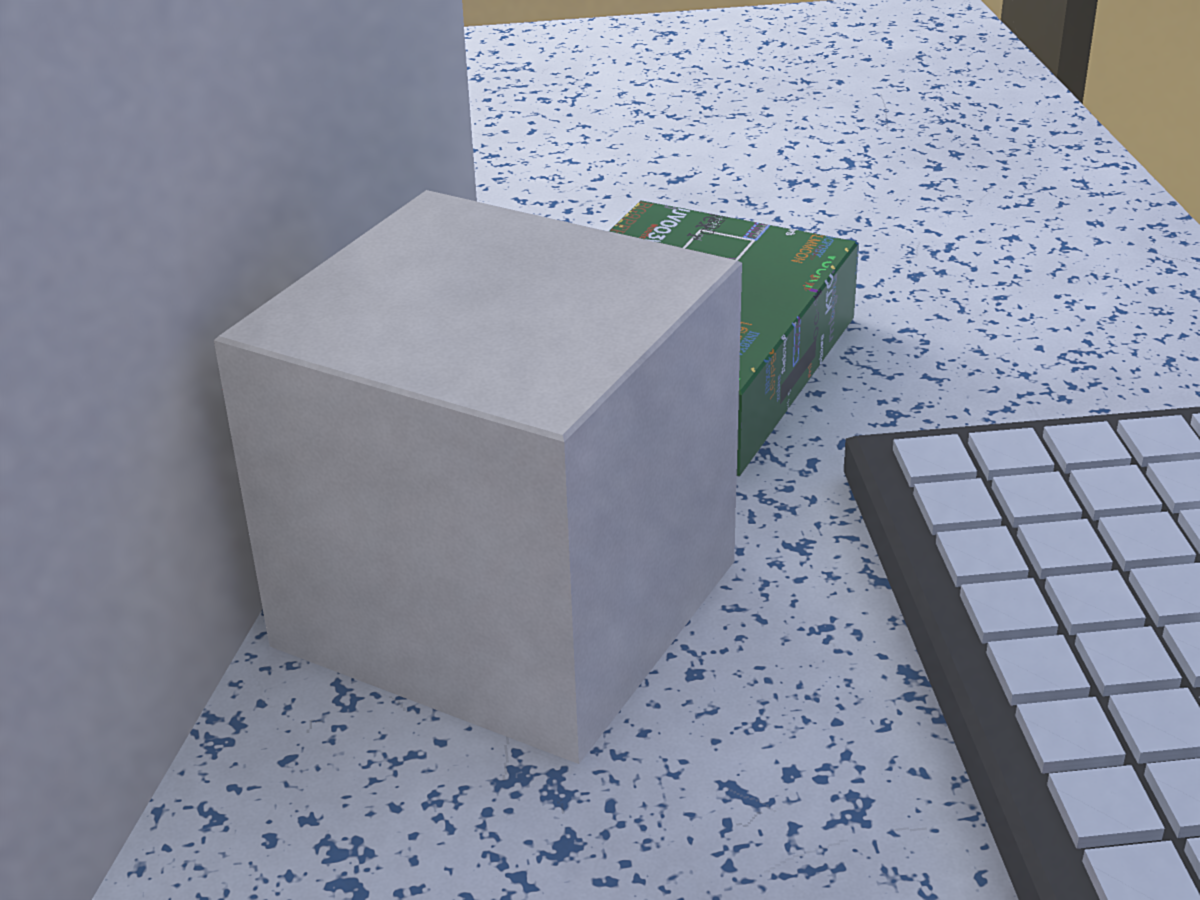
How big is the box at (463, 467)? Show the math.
Actual span ≈ 12.0 cm
Edges: (227, 414), (734, 529)
Apparent span = √((734 - 227)² + (529 - 414)²) = 520 px
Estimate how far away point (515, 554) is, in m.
0.316
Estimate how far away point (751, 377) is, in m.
0.414
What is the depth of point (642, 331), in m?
0.324
